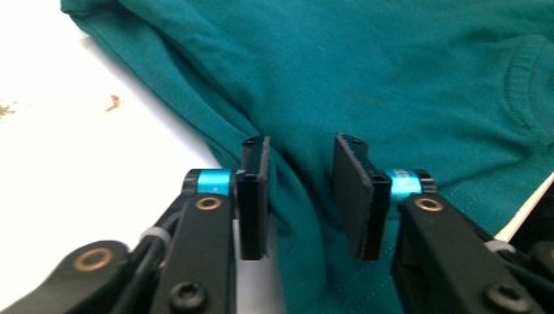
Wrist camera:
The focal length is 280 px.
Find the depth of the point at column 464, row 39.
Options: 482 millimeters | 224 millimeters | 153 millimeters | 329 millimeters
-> 153 millimeters
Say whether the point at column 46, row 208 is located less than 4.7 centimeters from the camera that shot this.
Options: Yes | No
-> No
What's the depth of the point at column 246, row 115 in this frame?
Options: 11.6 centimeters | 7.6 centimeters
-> 11.6 centimeters
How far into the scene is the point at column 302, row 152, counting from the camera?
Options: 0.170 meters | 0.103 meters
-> 0.103 meters
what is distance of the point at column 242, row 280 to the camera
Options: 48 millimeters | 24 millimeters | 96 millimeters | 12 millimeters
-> 96 millimeters
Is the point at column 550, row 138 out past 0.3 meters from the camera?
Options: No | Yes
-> No
